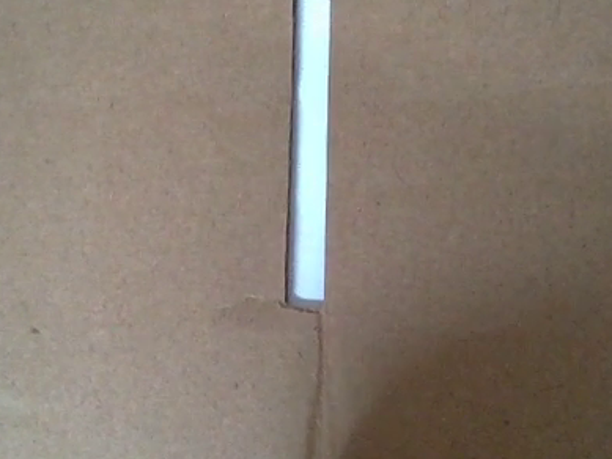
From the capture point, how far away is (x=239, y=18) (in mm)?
114

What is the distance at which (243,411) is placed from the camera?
3.95 inches

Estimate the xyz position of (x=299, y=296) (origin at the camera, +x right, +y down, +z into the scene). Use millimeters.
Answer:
(-1, 11, 101)

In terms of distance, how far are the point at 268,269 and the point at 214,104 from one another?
3.2 cm

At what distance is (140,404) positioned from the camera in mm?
106

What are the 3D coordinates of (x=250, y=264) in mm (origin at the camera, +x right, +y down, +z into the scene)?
(-9, 6, 105)

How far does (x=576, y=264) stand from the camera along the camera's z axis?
0.090m

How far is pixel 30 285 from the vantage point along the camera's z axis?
4.64 inches

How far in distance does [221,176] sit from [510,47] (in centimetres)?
5.1

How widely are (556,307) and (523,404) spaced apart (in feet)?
0.050

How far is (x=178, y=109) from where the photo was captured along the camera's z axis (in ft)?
0.375

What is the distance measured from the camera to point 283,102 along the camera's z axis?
0.355 ft

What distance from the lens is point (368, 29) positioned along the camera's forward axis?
0.346 feet

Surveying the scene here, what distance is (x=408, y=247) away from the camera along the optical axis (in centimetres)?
9.7

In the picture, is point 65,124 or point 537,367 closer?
point 537,367

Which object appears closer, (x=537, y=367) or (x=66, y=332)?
(x=537, y=367)

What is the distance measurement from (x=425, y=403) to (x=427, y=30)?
0.059 meters

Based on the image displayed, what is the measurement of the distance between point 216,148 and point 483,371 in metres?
0.058

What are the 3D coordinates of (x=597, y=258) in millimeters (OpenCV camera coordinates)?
(42, 4, 89)
